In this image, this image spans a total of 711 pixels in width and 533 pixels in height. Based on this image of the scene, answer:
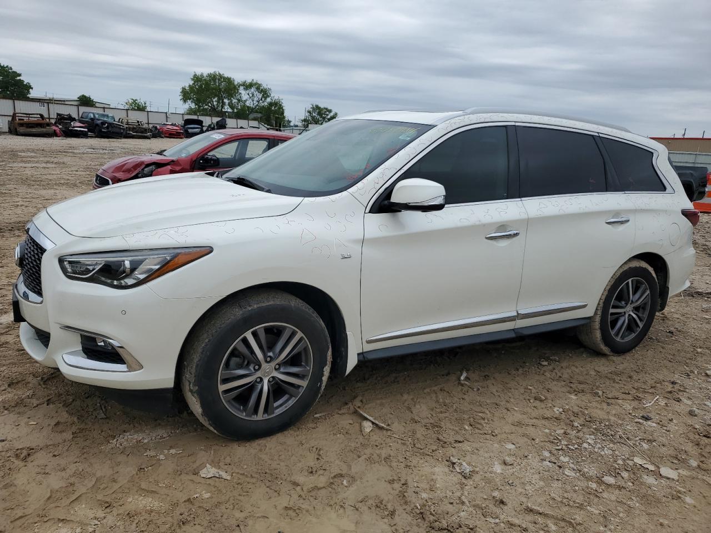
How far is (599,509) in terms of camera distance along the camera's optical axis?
9.35 feet

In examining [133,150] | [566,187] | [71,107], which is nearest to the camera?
[566,187]

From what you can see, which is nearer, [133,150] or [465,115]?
[465,115]

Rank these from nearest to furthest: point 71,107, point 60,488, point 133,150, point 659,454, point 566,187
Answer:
point 60,488 < point 659,454 < point 566,187 < point 133,150 < point 71,107

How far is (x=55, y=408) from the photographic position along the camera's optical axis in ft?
11.3

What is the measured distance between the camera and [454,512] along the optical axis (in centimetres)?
276

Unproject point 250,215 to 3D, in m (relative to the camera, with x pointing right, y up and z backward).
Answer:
(-0.55, 0.27, -3.06)

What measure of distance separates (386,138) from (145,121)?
62.7 metres

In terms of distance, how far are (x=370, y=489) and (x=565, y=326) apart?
85.0 inches

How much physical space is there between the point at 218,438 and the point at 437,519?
4.18 feet

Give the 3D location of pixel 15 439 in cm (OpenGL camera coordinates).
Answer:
(-181, -92, -311)

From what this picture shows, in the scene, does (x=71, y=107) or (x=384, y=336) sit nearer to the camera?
(x=384, y=336)

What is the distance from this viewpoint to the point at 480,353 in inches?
184

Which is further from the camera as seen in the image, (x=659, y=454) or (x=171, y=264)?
(x=659, y=454)

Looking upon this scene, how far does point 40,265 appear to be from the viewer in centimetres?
304

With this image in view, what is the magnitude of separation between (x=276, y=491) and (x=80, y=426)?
49.2 inches

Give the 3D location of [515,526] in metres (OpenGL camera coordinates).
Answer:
(0.73, -1.20, -2.69)

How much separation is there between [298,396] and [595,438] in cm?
180

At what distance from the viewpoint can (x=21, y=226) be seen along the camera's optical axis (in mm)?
8438

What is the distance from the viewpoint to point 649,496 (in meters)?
2.98

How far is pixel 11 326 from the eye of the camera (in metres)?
4.63

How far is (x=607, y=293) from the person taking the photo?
4469mm

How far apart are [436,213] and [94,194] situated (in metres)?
2.19
